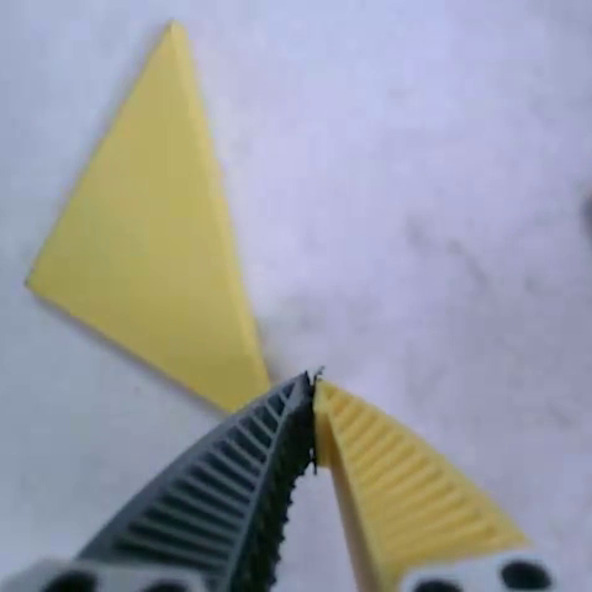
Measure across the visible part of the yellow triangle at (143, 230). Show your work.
True size ~ 4.4 cm
Opposite edges: (38, 255), (226, 211)
Size in the image = sqrt((226 - 38)**2 + (255 - 211)**2) = 193 px
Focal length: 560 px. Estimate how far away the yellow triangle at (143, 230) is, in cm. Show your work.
Depth = focal length * true size / size in the image = 560 * 4.4 / 193 = 12.8 cm
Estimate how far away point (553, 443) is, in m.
0.14
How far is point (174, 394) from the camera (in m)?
0.14
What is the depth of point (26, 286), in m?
0.14
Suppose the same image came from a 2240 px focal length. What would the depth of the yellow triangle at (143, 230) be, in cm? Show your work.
Depth = focal length * true size / size in the image = 2240 * 4.4 / 193 = 51.1 cm
